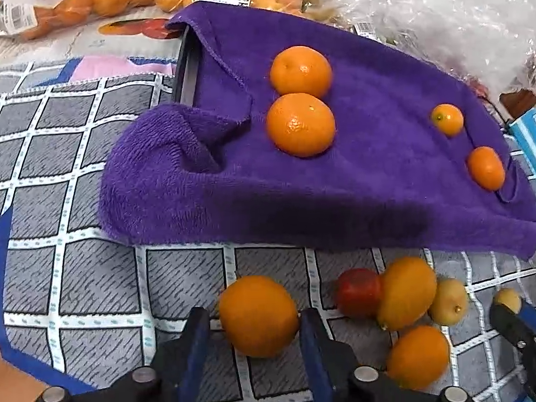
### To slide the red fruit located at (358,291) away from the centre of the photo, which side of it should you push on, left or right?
left

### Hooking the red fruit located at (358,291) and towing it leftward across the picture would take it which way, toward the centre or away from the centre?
toward the centre

